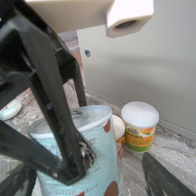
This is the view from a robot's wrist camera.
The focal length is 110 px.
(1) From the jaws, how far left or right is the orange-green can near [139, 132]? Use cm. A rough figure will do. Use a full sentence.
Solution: Relative to the jaws, the side-to-side position of the orange-green can near [139, 132] is 10cm to the right.
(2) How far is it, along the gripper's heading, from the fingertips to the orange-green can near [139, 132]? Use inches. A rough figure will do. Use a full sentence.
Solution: Along where the gripper points, the separation between its tips and the orange-green can near [139, 132] is 4in.
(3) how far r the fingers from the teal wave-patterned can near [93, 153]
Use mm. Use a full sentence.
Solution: The straight-line distance between the gripper tips and the teal wave-patterned can near [93, 153] is 31mm.
